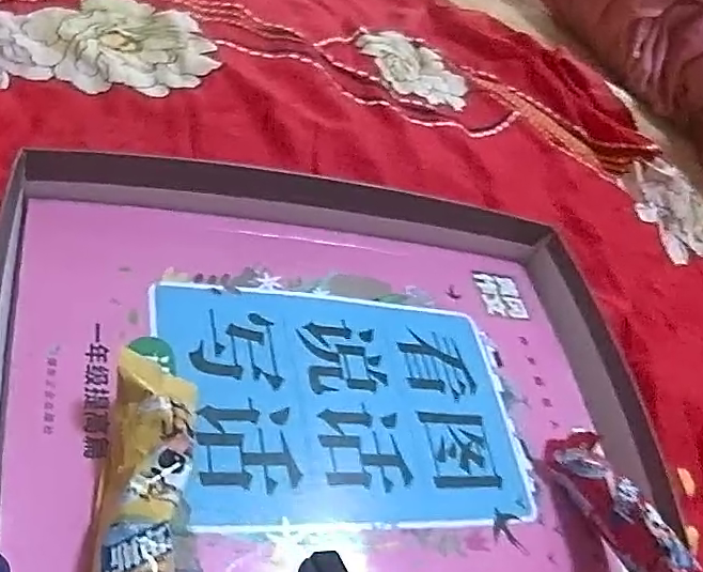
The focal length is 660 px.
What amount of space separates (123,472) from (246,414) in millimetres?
66

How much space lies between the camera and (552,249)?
386 millimetres

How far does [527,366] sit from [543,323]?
0.039 metres

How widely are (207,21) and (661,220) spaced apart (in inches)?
15.91

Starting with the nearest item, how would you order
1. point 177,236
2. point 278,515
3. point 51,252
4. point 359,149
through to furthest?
point 278,515 → point 51,252 → point 177,236 → point 359,149

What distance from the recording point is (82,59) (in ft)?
1.182

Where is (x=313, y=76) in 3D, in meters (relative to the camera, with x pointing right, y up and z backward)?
(-0.019, 0.139, -0.426)

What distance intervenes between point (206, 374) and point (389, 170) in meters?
0.191

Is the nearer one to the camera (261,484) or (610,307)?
(261,484)

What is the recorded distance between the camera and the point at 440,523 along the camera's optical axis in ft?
0.834

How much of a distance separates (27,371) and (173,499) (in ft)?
0.272

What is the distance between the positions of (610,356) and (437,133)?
0.194m

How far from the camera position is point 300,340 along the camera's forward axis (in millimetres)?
287

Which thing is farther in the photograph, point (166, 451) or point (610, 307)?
point (610, 307)

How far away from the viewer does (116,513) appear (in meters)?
0.180

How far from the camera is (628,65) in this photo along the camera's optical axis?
0.737 m

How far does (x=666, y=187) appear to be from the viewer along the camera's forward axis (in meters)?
0.549

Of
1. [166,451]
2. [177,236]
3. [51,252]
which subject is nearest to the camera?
[166,451]

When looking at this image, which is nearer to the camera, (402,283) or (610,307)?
(402,283)

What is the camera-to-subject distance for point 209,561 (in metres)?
0.205

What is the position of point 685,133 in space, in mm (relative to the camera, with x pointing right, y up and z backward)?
(450, 210, -776)

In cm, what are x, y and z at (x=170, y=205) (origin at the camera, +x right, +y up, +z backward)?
(-8.5, 4.0, -30.8)

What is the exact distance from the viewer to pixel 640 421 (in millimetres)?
311
